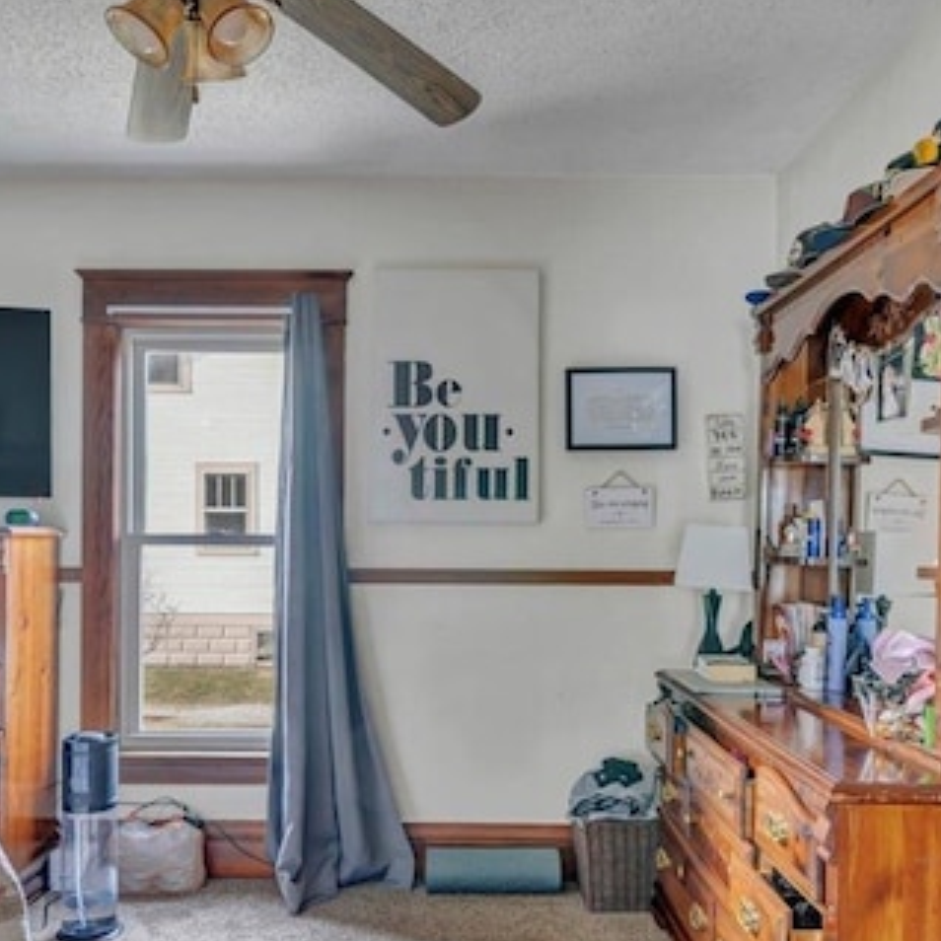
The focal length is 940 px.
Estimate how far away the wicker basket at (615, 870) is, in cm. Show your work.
Opposite edges: (615, 817), (615, 912)
Physical span ≈ 31.2 cm
Apparent span = 912 - 817 = 95 px
Depth = focal length · physical span / apparent span = 940 · 31.2 / 95 = 308.7 cm
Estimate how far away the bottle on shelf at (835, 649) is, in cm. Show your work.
Opposite edges: (838, 595), (835, 703)
Physical span ≈ 28.8 cm
Apparent span = √((838 - 835)² + (703 - 595)²) = 108 px
Depth = focal length · physical span / apparent span = 940 · 28.8 / 108 = 250.7 cm
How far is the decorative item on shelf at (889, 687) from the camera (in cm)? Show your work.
Opposite edges: (894, 627), (894, 739)
Physical span ≈ 25.0 cm
Apparent span = 739 - 627 = 112 px
Depth = focal length · physical span / apparent span = 940 · 25.0 / 112 = 209.8 cm
